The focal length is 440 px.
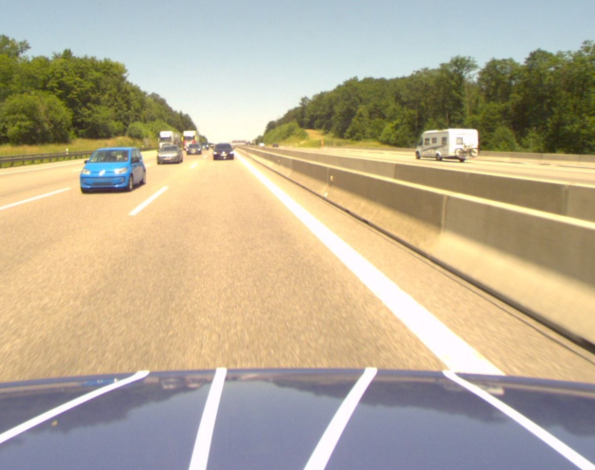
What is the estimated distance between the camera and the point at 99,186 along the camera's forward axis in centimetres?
1299

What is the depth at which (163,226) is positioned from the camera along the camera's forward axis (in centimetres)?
865

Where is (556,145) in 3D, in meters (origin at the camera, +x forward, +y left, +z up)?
(80.18, -41.40, 15.58)

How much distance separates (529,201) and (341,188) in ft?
12.9

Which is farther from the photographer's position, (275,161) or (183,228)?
(275,161)

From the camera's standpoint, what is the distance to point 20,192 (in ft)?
47.7

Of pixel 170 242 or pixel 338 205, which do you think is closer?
pixel 170 242

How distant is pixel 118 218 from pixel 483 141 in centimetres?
3045

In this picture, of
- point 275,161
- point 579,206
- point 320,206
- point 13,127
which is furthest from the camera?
point 13,127

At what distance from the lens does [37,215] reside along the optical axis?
391 inches

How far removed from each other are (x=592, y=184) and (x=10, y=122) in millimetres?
74681

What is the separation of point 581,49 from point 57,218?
82540 mm

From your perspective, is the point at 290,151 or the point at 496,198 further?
the point at 290,151

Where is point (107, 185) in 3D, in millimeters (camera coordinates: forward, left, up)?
(13029, 6058, 1486)

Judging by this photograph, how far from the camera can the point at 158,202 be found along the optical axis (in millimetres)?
11887

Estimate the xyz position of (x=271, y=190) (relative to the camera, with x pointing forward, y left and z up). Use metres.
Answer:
(14.48, 0.98, 1.46)

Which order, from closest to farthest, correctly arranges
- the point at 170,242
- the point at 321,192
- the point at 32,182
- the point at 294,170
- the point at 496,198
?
1. the point at 170,242
2. the point at 496,198
3. the point at 321,192
4. the point at 294,170
5. the point at 32,182

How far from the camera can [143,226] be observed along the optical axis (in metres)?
8.57

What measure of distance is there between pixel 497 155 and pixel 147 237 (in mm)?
31734

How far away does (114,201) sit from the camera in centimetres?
1224

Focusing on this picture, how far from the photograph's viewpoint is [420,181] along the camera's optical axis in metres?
10.8

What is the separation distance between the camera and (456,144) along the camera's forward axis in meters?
35.7

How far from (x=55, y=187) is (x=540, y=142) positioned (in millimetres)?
86474
